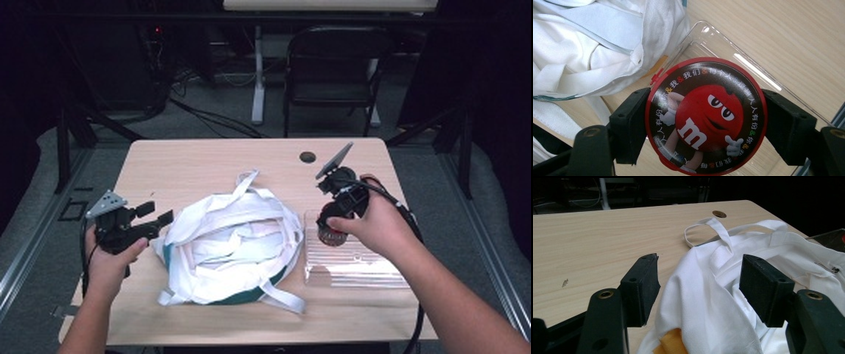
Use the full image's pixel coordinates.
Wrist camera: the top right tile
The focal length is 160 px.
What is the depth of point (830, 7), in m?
0.280
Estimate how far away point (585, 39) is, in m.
0.243
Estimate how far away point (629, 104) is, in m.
0.072
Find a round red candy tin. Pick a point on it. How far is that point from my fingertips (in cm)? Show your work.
Where the fingertips would meet: pixel (701, 100), depth ≈ 11.2 cm
Round red candy tin: pixel (706, 117), depth ≈ 6.9 cm
Forward = object depth - fingertip depth = 6.9 - 11.2 = -4.3 cm
Right of the fingertips ≈ -0.1 cm
Down from the fingertips ≈ 0.4 cm
Distance = √(forward² + right² + down²) = √((-4.3)² + (-0.1)² + 0.4²) = 4.3 cm
